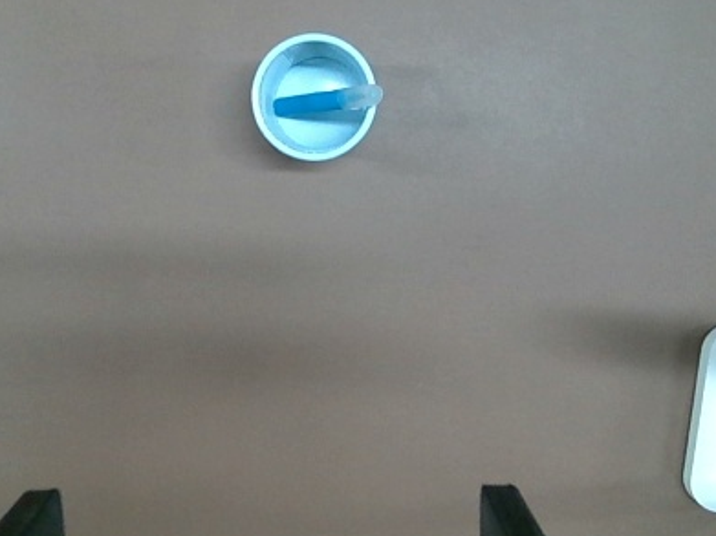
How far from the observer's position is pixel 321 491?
64.6 cm

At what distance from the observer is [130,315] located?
0.618 metres

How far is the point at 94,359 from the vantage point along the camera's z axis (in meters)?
0.623

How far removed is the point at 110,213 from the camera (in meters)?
0.603

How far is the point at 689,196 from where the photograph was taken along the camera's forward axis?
1.998 ft

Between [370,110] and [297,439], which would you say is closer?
[370,110]

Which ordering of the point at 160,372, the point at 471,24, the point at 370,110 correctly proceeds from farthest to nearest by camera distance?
the point at 160,372 > the point at 471,24 > the point at 370,110

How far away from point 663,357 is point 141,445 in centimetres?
46.8

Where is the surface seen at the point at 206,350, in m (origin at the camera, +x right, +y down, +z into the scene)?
(-0.135, 0.073, 0.624)

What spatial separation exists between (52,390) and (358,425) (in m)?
0.277

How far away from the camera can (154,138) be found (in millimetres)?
593

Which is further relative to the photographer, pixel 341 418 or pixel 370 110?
pixel 341 418

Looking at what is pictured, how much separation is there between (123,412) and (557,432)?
388 millimetres

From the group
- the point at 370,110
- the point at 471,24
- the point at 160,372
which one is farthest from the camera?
the point at 160,372

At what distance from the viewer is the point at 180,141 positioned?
59.4 cm

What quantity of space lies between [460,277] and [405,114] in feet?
0.482

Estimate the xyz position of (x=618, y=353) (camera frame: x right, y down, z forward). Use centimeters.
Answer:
(22.5, 7.4, 63.0)

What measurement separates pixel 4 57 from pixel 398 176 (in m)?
0.351

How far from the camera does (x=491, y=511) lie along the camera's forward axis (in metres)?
0.143

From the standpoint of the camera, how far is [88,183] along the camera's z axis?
599 mm

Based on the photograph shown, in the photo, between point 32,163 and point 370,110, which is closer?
point 370,110

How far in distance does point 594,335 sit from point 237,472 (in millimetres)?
339

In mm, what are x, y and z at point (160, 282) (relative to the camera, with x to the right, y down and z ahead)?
(-174, 13, 613)
